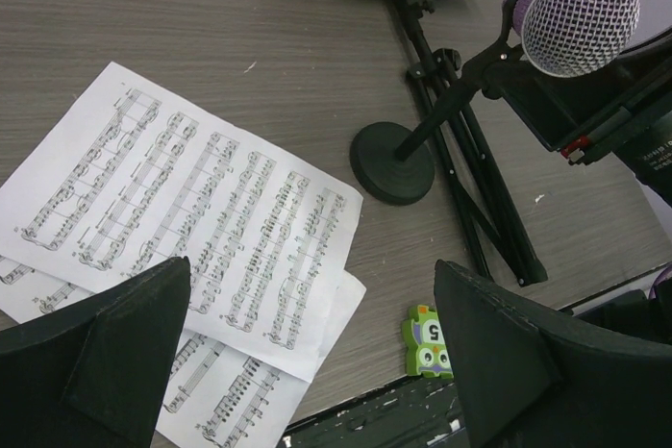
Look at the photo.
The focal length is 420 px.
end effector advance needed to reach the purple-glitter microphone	16.4cm.
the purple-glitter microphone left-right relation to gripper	Right.
